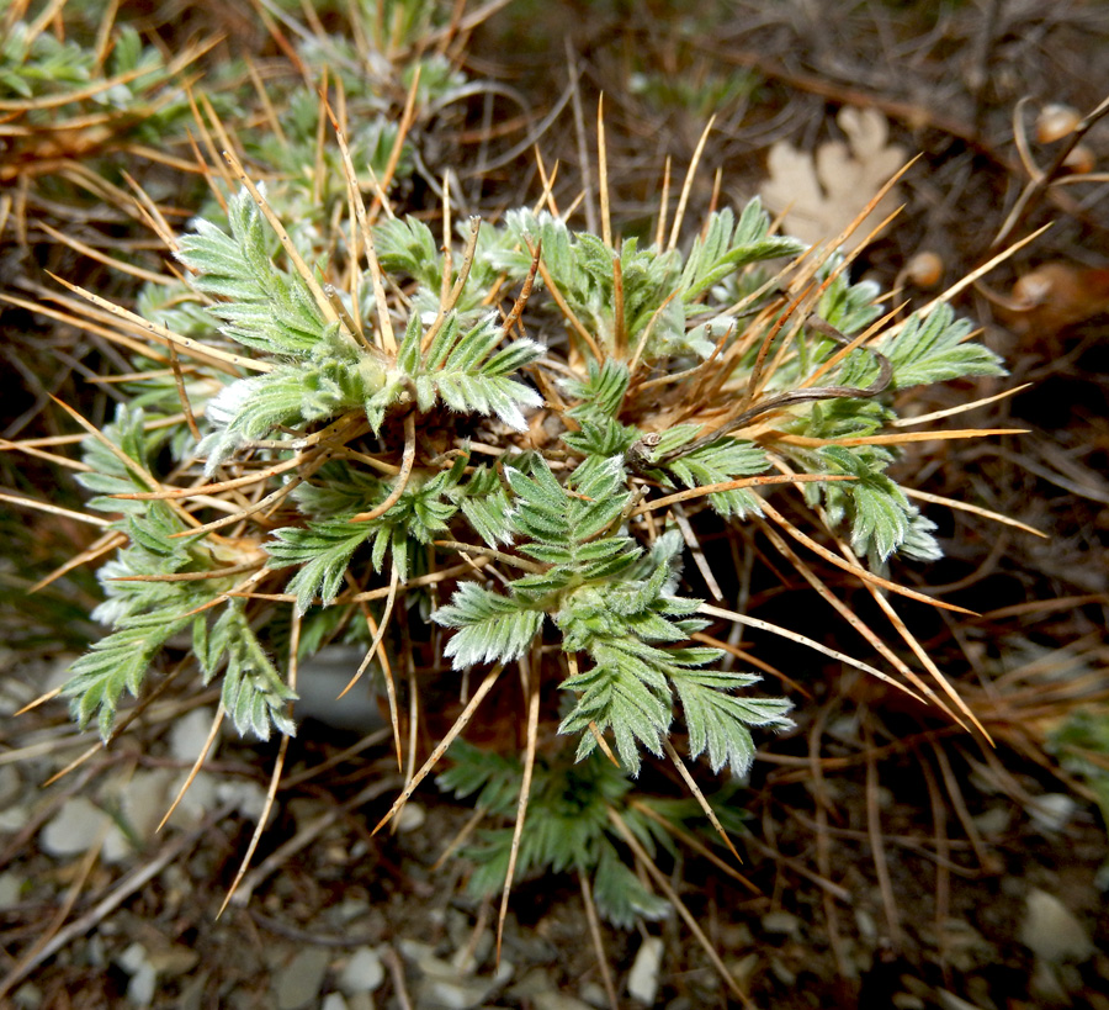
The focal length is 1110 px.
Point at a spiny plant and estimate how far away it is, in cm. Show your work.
Pixel: (499, 487)
Edges: (85, 480), (972, 435)
Apparent span = sqrt((972 - 85)**2 + (480 - 435)**2) = 888 px
True span ~ 14.8 cm
Depth = focal length * true span / apparent span = 1110 * 14.8 / 888 = 18.5 cm
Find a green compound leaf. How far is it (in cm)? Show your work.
Pixel: (251, 284)
Edges: (202, 220), (303, 355)
Apparent span = sqrt((303 - 202)**2 + (355 - 220)**2) = 169 px
True span ~ 2.6 cm
Depth = focal length * true span / apparent span = 1110 * 2.6 / 169 = 17.1 cm
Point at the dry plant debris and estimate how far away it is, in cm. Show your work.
Pixel: (836, 180)
Edges: (783, 216), (897, 144)
Apparent span = sqrt((897 - 783)**2 + (216 - 144)**2) = 135 px
True span ~ 3.6 cm
Depth = focal length * true span / apparent span = 1110 * 3.6 / 135 = 29.6 cm
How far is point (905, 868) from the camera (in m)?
0.26
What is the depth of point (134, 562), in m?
0.19
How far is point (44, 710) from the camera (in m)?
0.28
